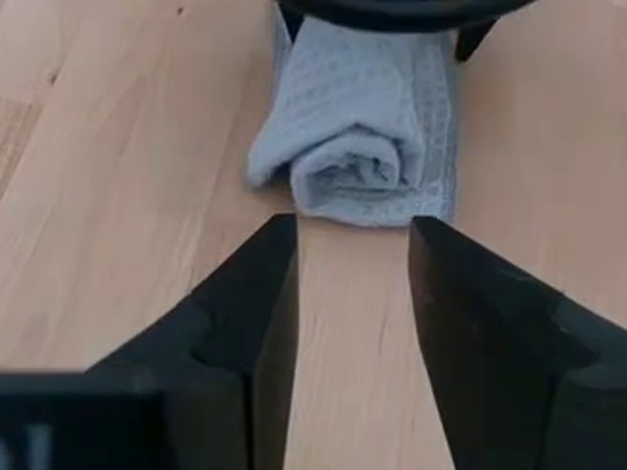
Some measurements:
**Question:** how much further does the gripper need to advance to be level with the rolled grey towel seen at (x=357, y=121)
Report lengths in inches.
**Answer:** about 6.0 inches

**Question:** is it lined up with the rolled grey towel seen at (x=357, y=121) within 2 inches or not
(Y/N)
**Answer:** Y

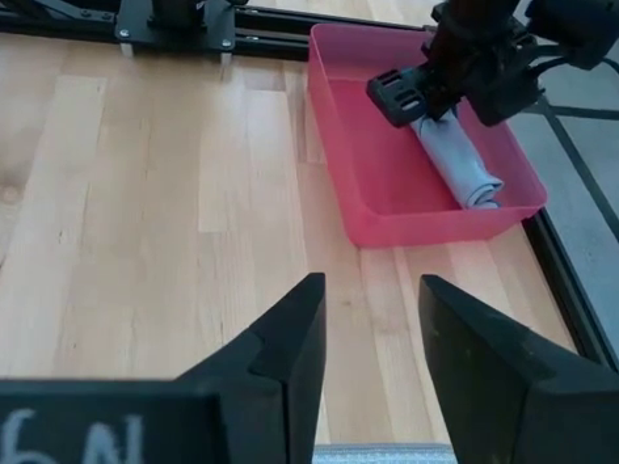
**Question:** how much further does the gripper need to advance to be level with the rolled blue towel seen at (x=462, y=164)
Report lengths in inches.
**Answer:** about 13.1 inches

